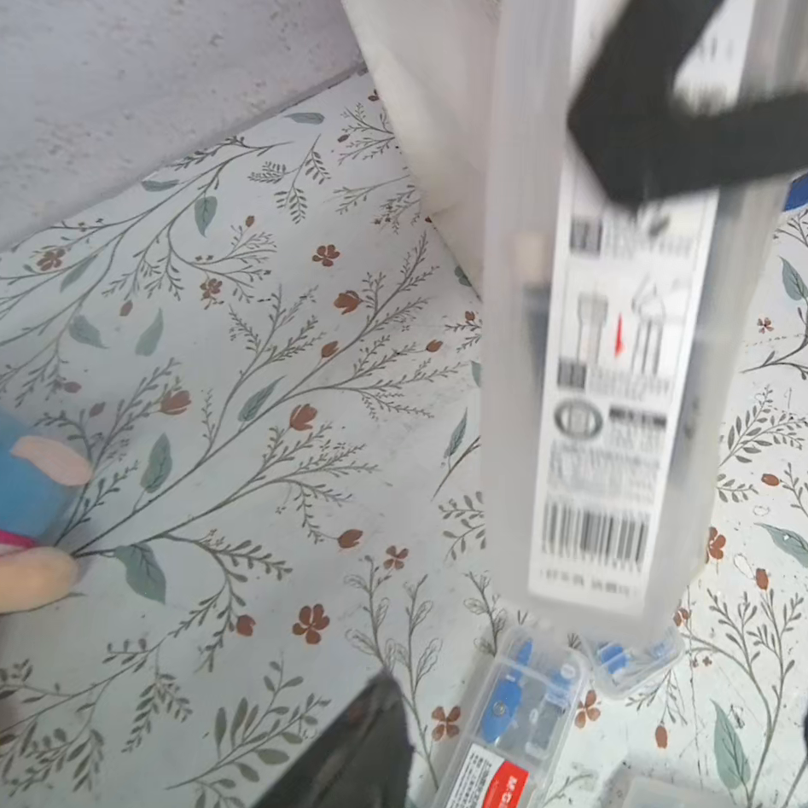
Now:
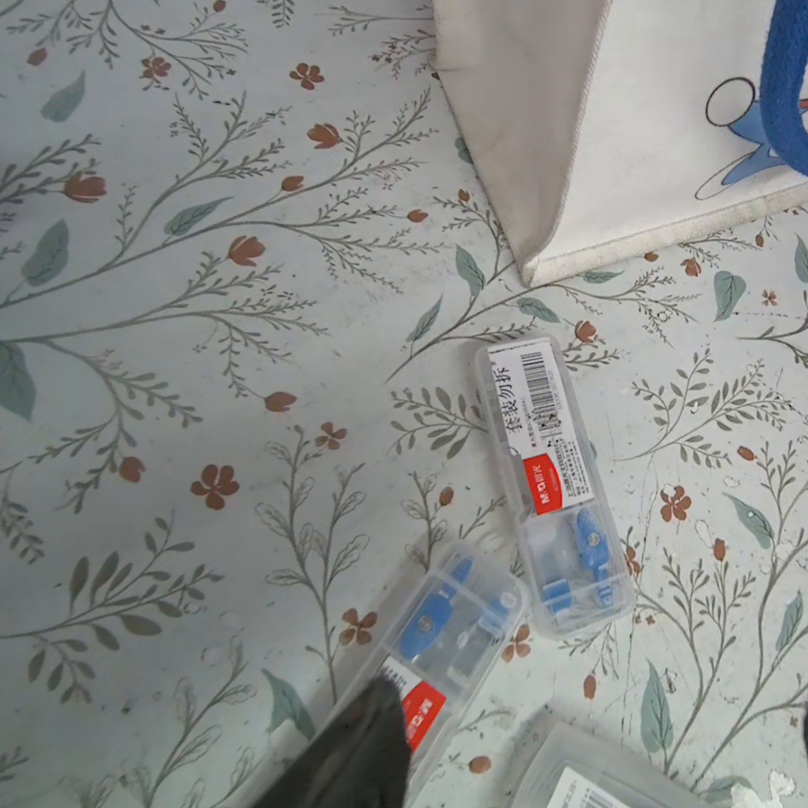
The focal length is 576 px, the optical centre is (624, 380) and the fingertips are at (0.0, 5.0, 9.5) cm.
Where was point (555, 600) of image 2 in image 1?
[610, 661]
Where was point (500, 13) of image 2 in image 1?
[455, 149]
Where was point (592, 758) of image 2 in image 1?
[670, 804]
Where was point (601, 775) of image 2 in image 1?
out of view
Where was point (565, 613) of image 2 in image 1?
[622, 671]
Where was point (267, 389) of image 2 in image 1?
[338, 530]
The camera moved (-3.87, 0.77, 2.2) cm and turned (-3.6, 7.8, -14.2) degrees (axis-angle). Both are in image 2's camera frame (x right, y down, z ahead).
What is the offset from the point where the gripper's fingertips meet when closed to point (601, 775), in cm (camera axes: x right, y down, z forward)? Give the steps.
In image 1: out of view, so can't triangulate
Depth by eye ≈ 21.6 cm
Right of the camera ≈ -0.8 cm
Down from the camera ≈ 13.9 cm
Offset = (right, down, depth) - fingertips = (-0.8, 13.9, 21.6) - (0.0, 5.0, 9.5) = (-0.8, 8.9, 12.1) cm
If I closed now, would that point be between the fingertips? no
